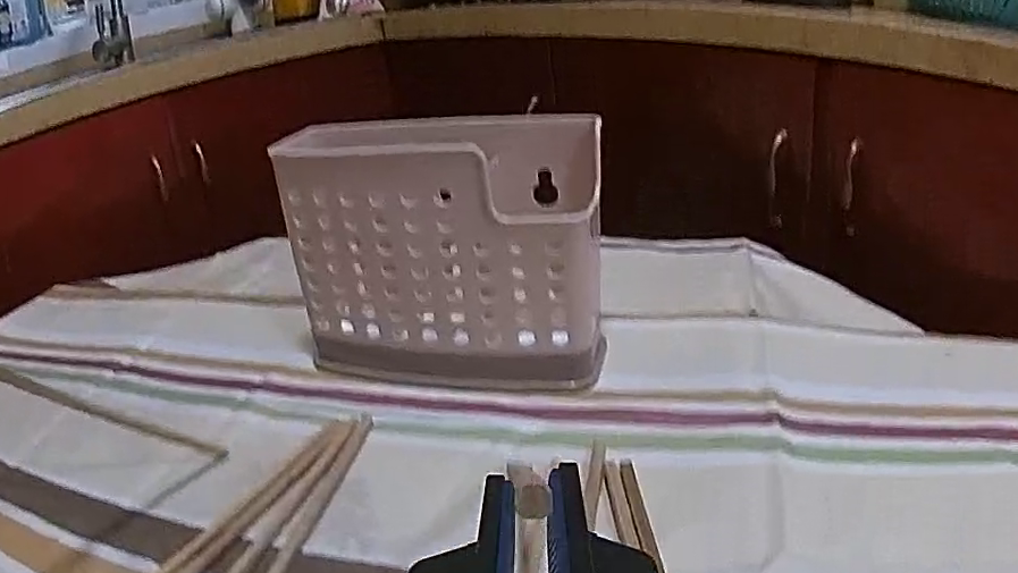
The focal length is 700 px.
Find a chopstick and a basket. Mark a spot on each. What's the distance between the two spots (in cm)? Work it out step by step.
Chopstick: at (127, 422), depth ≈ 39.7 cm
Basket: at (443, 243), depth ≈ 37.3 cm
Offset in the image plane ≈ 23.9 cm
Depth offset = 39.7 - 37.3 = 2.4 cm
Distance = sqrt(offset in the image plane^2 + depth offset^2) = sqrt(23.9^2 + 2.4^2) = 24.0 cm
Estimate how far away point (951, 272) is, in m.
0.593
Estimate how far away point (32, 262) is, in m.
0.744
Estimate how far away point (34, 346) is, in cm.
50.4
